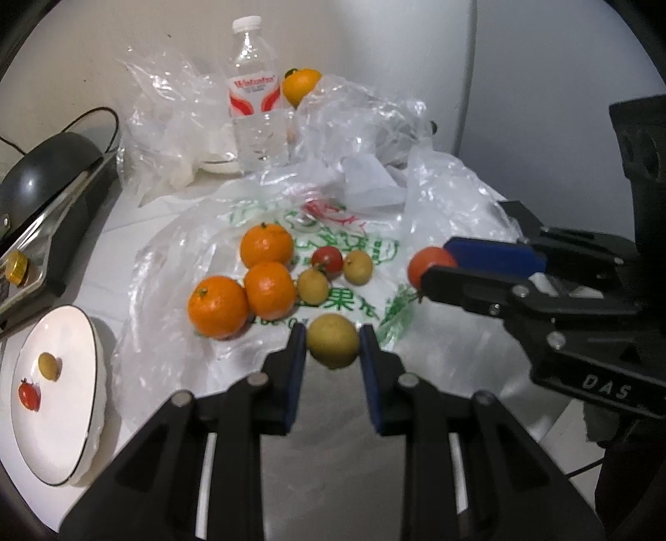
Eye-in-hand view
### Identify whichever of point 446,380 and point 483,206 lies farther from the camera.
Point 483,206.

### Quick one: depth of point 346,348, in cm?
10.7 cm.

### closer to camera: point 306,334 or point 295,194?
Point 306,334.

